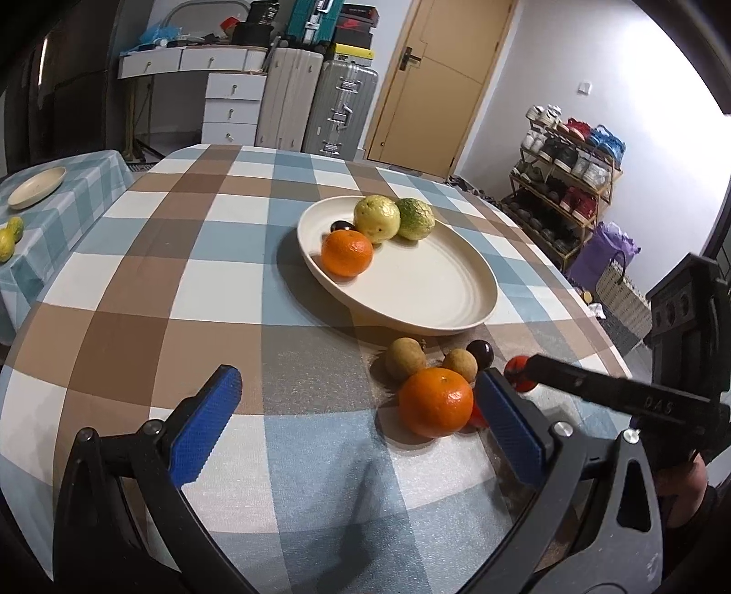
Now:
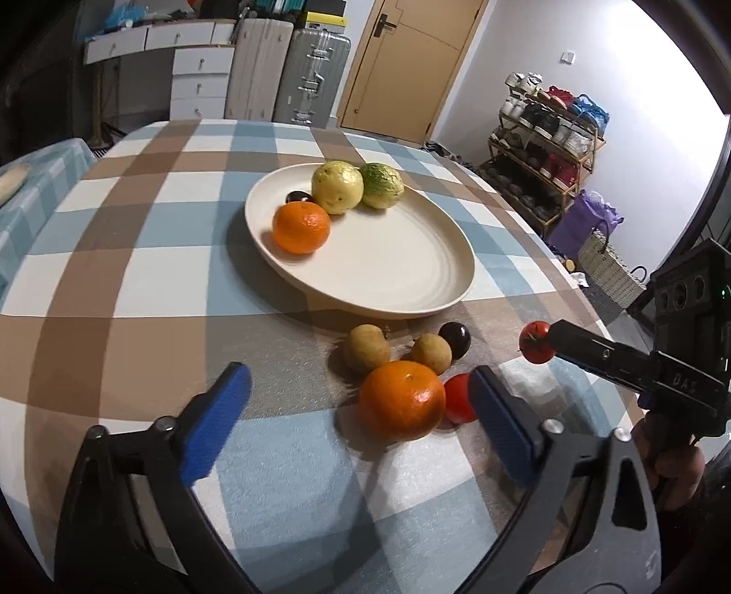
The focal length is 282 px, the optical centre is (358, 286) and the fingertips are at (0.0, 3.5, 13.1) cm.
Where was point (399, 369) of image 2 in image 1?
[435, 373]
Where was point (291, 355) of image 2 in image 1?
[338, 362]
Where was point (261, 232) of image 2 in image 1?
[310, 255]
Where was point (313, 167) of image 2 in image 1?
[354, 199]
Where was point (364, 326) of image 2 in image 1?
[405, 339]
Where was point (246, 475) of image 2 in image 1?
[294, 464]
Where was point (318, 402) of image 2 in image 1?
[361, 403]
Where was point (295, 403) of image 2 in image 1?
[341, 403]
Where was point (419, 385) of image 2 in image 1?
[452, 386]
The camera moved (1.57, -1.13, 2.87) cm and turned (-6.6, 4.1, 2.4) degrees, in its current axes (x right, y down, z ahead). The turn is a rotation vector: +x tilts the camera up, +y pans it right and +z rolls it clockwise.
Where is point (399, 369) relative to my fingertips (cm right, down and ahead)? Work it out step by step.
Same point in image 1: (435, 373)
Lens distortion: small
With the camera's turn undone = (435, 373) rotated by (6.6, -4.1, -2.4) degrees = (415, 335)
Parallax in y = 335 - 369 = -34 px
Pixels from centre = 335 - 286 = 49 px
Depth = (focal length * move down - pixels from centre * move ahead) / parallax = (282 * (-1.13) - 49 * 2.87) / (-34) = (-318.66 - 140.63) / (-34) = -459.29 / (-34) = 13.5 cm
Right of the camera = (x - centre x) * depth / focal length = (399 - 358) * 13.5 / 282 = 2.0 cm
Down from the camera = (y - centre y) * depth / focal length = (369 - 286) * 13.5 / 282 = 4.0 cm
Offset = (right, down, depth) - fingertips = (2.0, 4.0, 13.5) - (0.0, 3.5, 13.1) = (2.0, 0.5, 0.4) cm
Between the fingers? maybe
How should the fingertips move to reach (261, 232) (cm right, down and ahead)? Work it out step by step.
Same point in image 1: (310, 255)
Lens distortion: too large to triangulate
Depth by eye: about 22.5 cm
Right of the camera: about -8.2 cm
Down from the camera: about -4.6 cm
Offset = (right, down, depth) - fingertips = (-8.2, -4.6, 22.5) - (0.0, 3.5, 13.1) = (-8.2, -8.1, 9.4) cm
Between the fingers? no
